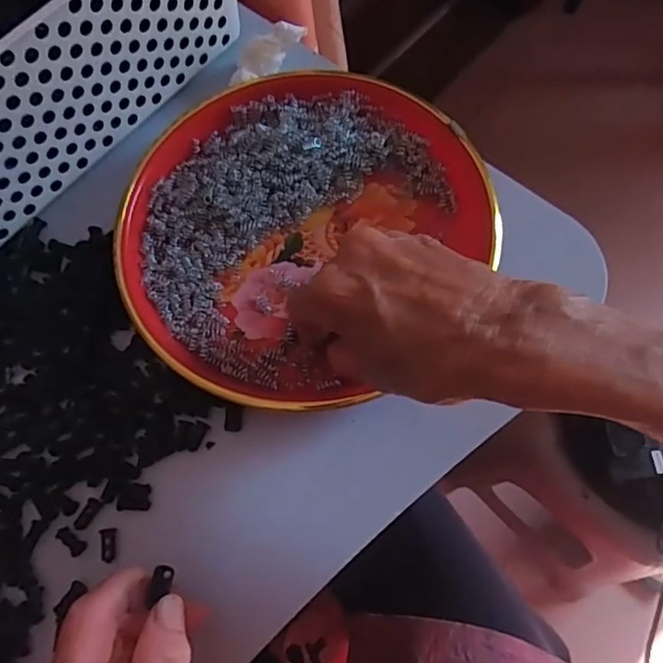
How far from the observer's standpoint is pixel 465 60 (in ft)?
4.858

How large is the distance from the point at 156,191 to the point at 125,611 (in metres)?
0.234

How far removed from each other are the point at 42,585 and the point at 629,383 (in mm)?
290

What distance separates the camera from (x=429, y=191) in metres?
0.344

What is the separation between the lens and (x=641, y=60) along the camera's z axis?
1.505 m

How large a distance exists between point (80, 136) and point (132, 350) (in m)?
0.140

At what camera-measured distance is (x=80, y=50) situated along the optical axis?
0.985 ft

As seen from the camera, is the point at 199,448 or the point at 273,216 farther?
the point at 273,216

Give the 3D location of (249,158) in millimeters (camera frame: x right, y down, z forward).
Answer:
(-51, -108, 341)

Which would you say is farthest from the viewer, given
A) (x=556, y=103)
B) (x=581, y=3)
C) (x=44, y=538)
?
(x=556, y=103)

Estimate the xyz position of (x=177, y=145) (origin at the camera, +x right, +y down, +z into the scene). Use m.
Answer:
(-0.098, -0.119, 0.348)

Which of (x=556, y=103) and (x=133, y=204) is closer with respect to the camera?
(x=133, y=204)

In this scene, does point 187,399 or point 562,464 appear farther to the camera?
point 562,464

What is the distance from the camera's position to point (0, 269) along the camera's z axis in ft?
1.125

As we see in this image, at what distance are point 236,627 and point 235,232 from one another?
21.8 centimetres

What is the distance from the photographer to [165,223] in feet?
1.105

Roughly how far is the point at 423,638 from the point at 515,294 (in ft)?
1.060

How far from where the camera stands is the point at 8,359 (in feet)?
1.067

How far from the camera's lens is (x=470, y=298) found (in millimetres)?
217

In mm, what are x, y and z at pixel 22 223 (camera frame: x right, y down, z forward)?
(-196, -69, 347)

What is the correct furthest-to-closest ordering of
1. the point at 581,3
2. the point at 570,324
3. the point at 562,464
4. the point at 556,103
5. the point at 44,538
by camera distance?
the point at 556,103, the point at 581,3, the point at 562,464, the point at 44,538, the point at 570,324

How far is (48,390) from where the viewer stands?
315 millimetres

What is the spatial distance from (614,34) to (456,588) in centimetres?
157.3
